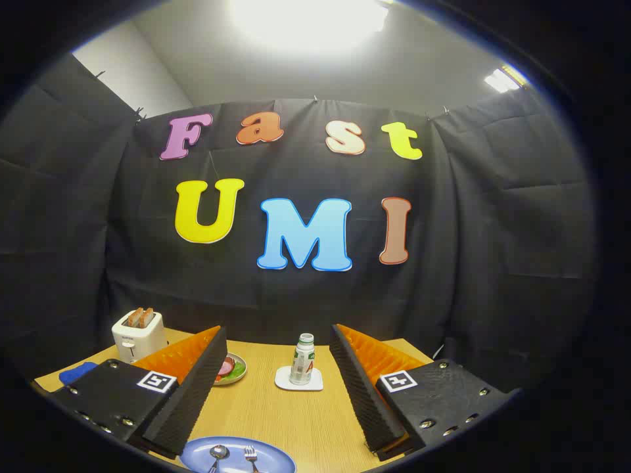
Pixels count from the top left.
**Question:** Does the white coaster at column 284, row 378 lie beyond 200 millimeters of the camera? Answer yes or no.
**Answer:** yes

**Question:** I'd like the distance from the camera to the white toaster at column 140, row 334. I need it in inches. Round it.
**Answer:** approximately 14 inches

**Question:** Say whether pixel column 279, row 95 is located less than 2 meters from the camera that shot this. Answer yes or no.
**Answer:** yes

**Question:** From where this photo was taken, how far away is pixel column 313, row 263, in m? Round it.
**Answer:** approximately 0.76 meters

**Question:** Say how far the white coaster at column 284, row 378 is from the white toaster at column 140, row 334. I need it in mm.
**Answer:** approximately 438 millimeters

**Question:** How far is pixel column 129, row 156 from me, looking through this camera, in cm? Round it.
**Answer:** approximately 72 centimeters

